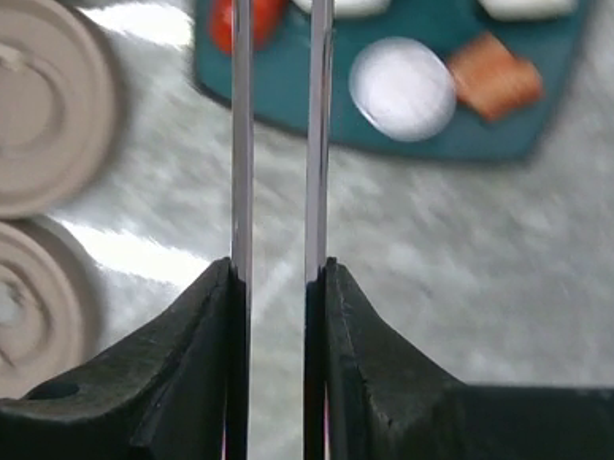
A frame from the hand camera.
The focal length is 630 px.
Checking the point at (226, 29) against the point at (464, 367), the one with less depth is the point at (226, 29).
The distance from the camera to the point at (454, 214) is 32 centimetres.
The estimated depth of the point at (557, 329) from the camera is 32 centimetres.
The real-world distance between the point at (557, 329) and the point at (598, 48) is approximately 14 centimetres.
